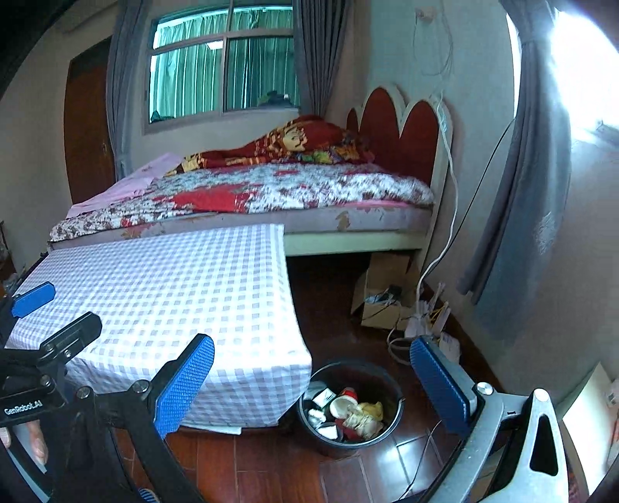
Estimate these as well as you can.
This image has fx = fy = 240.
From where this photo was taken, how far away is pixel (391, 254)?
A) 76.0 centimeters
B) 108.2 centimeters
B) 108.2 centimeters
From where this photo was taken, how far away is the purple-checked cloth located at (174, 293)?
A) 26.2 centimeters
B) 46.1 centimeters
B) 46.1 centimeters
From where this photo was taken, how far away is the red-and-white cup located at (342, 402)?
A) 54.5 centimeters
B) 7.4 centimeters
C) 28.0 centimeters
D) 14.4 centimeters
A) 54.5 centimeters
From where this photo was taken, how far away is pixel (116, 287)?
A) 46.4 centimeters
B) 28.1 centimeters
A) 46.4 centimeters
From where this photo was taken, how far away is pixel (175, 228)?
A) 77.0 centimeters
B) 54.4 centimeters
A) 77.0 centimeters
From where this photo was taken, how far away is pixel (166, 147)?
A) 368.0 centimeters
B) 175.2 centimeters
B) 175.2 centimeters
